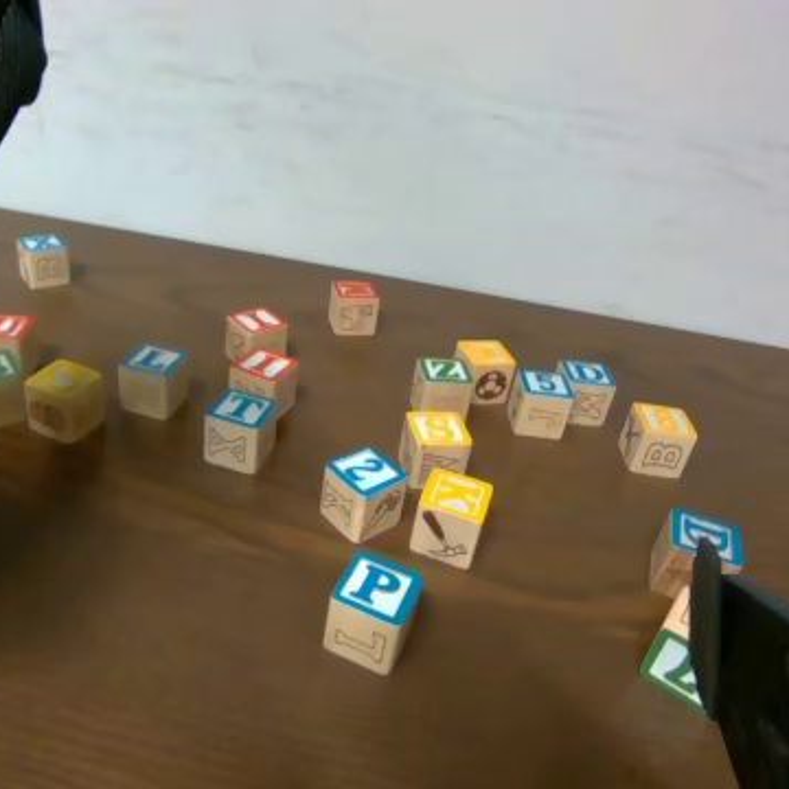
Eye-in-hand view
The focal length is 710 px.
[request] Please tell me the depth of the blue-lettered cube @ (239, 419) as seen from the camera. Reply in plain English.
[reply] Looks like 0.363 m.
[request] How wide does the hand have to open to take the blue-lettered cube @ (239, 419)? Reply in plain English.
[reply] 0.038 m, roughly.
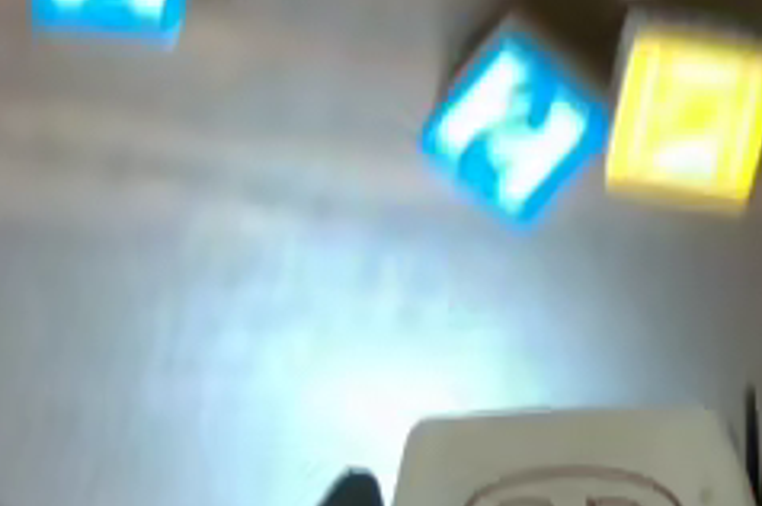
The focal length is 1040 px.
[request] Please tell me the depth of the blue-faced cube @ (520, 123) as seen from the camera. Reply in plain English.
[reply] Looks like 0.211 m.
[request] How wide does the hand have to open to take the blue-faced cube @ (520, 123)? Reply in plain English.
[reply] 0.031 m, roughly.
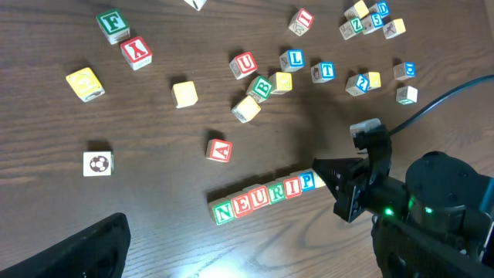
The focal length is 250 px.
[request] Please tell me the depth of the blue-faced cube @ (292, 61) as seen from the camera. Reply in plain English.
[reply] Looks like 0.436 m.
[request] How wide does the hand have to open to take the yellow cube @ (184, 93)? Reply in plain English.
[reply] 0.032 m, roughly.
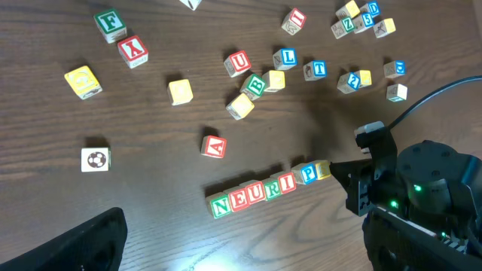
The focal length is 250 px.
[request] Please tell me the depth of the yellow cube @ (179, 90) as seen from the camera. Reply in plain English.
[reply] Looks like 0.364 m.
